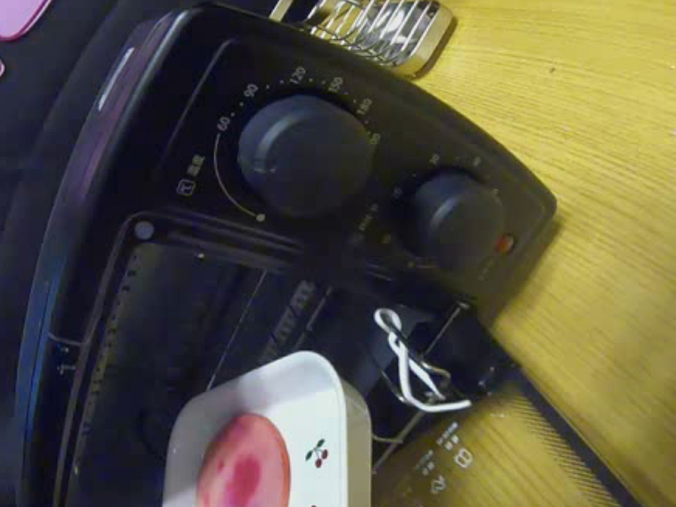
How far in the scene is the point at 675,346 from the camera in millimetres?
171

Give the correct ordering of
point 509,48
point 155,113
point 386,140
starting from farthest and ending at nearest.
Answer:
1. point 509,48
2. point 386,140
3. point 155,113

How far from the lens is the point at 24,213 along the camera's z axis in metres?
0.584

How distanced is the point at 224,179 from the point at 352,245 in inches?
2.01

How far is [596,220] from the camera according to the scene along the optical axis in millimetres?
219

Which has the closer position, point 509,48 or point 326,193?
point 326,193

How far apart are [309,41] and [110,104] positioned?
5.9 centimetres

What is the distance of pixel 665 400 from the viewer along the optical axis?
0.167 meters

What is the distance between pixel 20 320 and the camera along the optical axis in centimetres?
62.2

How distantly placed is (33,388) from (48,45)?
0.585 metres

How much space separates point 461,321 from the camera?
19.8 cm

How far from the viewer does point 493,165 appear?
0.170 meters

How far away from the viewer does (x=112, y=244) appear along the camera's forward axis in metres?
0.130

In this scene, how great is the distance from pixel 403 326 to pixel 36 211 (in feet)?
1.934

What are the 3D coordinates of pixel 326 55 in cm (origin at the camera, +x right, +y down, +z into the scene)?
(-0.4, -6.3, 13.1)

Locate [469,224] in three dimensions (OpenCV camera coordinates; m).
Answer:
(0.043, -0.012, 0.164)
